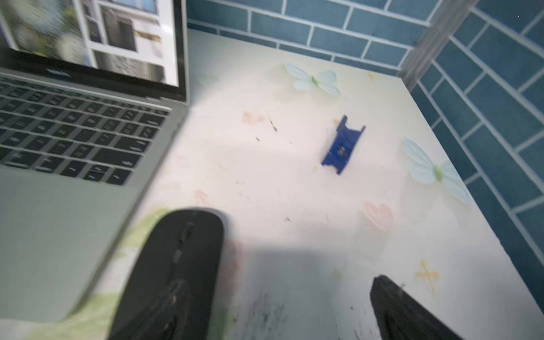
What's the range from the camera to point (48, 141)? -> 19.3 cm
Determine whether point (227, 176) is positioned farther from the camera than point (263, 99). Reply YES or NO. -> NO
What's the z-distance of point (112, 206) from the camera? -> 16.9 cm
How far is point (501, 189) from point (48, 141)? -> 56.7 cm
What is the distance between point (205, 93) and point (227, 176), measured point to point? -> 14.8 cm
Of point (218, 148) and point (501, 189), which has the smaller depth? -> point (218, 148)
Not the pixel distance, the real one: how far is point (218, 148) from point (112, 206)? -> 11.4 cm
